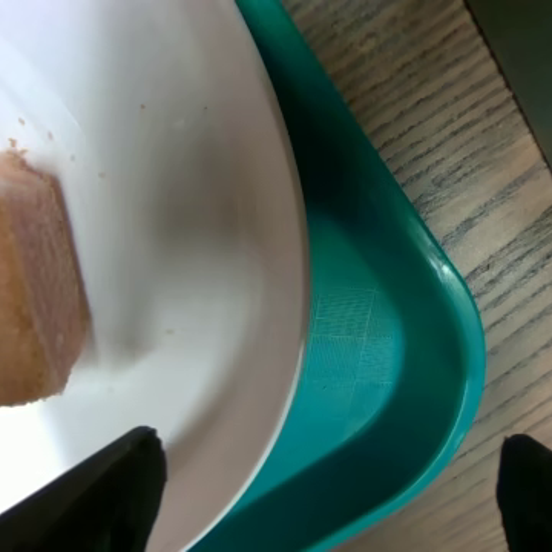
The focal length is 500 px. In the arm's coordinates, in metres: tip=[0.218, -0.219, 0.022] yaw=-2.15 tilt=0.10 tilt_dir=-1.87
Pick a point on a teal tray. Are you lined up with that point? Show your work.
Teal tray: pixel (384, 407)
Spot straight below the gripper: (317, 364)
Offset right in the image ≈ 0.017 m
Offset up in the image ≈ -0.014 m
Image right, in the arm's axes = (cos(yaw), sin(yaw)) = (cos(-2.15), sin(-2.15)) = (-0.547, -0.837)
Image up, in the arm's axes = (-sin(yaw), cos(yaw)) = (0.837, -0.547)
Move = offset right * image right + offset up * image up = 0.017 * (-0.547, -0.837) + (-0.014) * (0.837, -0.547) = (-0.021, -0.007) m
Target = tip + move = (0.218, -0.219) + (-0.021, -0.007) = (0.197, -0.226) m
Distance to move = sqrt((-0.021)^2 + (-0.007)^2) = 0.022 m
Lined up (within 0.02 m)? 0.022 >= 0.02, so no
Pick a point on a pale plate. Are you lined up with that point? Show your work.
Pale plate: pixel (121, 86)
Spot straight below the gripper: (317, 364)
Offset right in the image ≈ -0.034 m
Offset up in the image ≈ 0.065 m
Image right, in the arm's axes = (cos(yaw), sin(yaw)) = (cos(-2.15), sin(-2.15)) = (-0.547, -0.837)
Image up, in the arm's axes = (-sin(yaw), cos(yaw)) = (0.837, -0.547)
Move = offset right * image right + offset up * image up = -0.034 * (-0.547, -0.837) + 0.065 * (0.837, -0.547) = (0.073, -0.007) m
Target = tip + move = (0.218, -0.219) + (0.073, -0.007) = (0.291, -0.226) m
Distance to move = sqrt(0.073^2 + (-0.007)^2) = 0.073 m
Lined up (within 0.02 m)? 0.073 >= 0.02, so no
